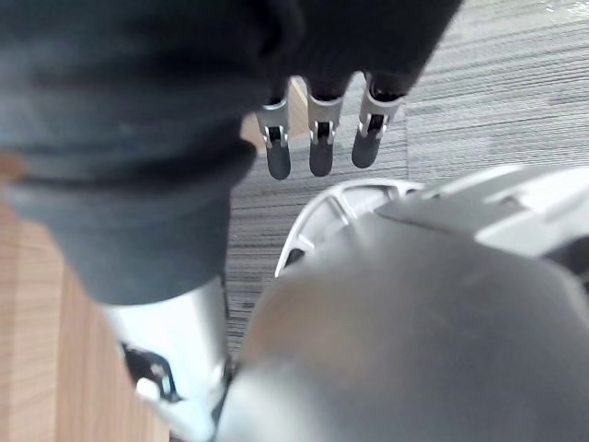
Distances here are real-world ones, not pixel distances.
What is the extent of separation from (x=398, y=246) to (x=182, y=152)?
0.244 ft

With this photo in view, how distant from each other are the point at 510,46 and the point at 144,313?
74.0cm

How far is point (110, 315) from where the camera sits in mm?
65

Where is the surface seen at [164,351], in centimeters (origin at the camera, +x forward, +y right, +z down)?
(6.0, -2.6, 2.6)

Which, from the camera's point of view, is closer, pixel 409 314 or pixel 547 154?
pixel 409 314

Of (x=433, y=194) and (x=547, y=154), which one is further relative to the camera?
(x=547, y=154)

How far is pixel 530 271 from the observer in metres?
0.11

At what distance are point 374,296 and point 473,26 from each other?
2.284 ft

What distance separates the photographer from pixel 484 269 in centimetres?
11.2

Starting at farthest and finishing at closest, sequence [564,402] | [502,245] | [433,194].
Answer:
[433,194] → [502,245] → [564,402]

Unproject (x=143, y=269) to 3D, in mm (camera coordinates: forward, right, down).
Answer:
(48, -24, 7)

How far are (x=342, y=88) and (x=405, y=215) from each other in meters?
0.09

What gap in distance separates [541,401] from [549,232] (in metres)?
0.09

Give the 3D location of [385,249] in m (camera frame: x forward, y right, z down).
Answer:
(0.092, 0.033, 0.006)

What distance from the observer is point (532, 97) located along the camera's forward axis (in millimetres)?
500

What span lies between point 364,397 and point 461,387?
0.03 metres

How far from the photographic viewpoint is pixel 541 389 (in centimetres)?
7.5

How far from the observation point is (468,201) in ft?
0.37

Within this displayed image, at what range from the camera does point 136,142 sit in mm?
39

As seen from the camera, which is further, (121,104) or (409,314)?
(409,314)

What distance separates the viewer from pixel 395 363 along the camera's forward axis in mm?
83

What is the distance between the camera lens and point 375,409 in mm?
74

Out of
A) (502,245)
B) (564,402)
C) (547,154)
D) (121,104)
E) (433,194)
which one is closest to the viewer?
(121,104)
